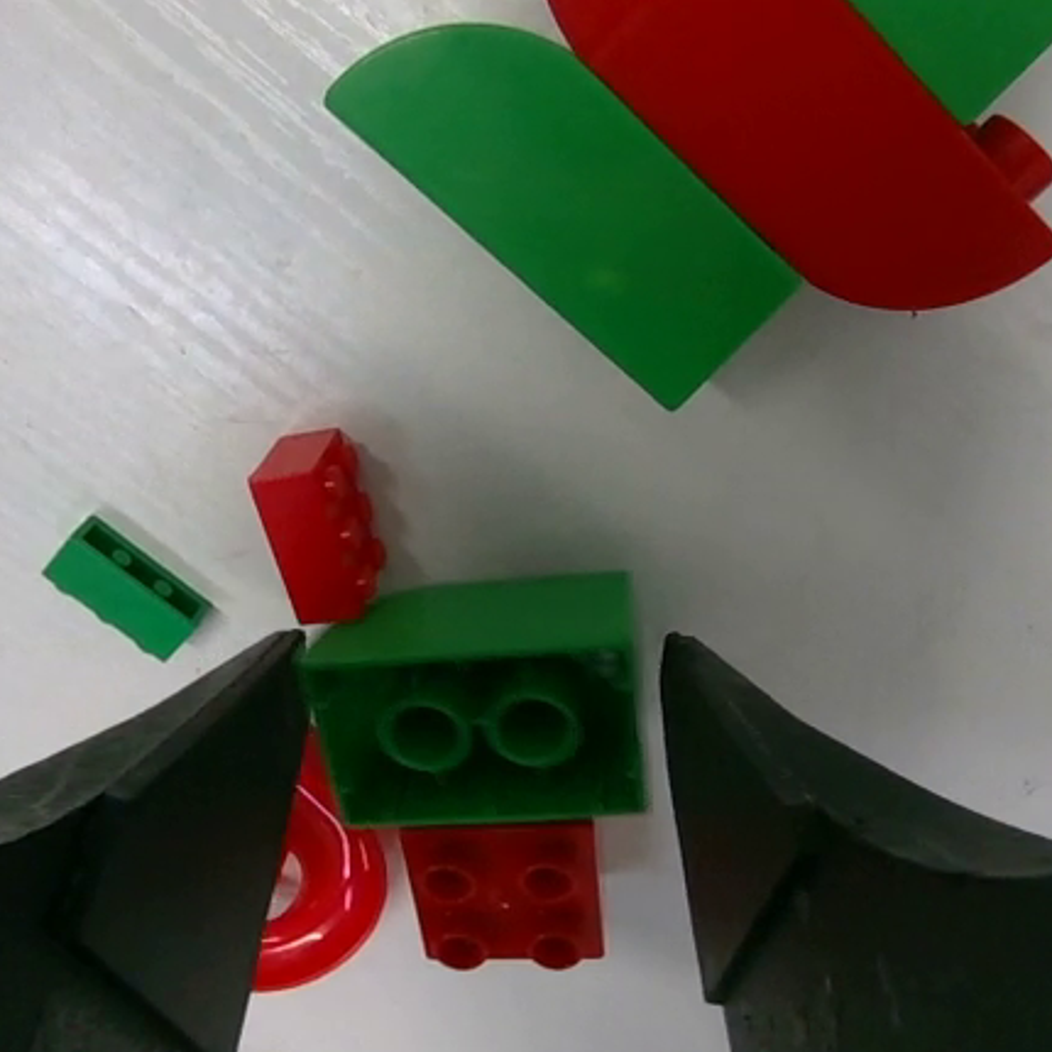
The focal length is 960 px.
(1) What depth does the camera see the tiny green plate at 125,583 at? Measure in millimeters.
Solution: 150 millimeters
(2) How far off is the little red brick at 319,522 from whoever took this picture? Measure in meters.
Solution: 0.131 meters
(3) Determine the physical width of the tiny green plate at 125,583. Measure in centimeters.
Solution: 1.2 centimeters
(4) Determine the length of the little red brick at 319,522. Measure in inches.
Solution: 1.1 inches
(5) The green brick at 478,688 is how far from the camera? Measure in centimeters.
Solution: 13.3 centimeters
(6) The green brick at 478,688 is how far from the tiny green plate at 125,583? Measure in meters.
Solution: 0.060 meters
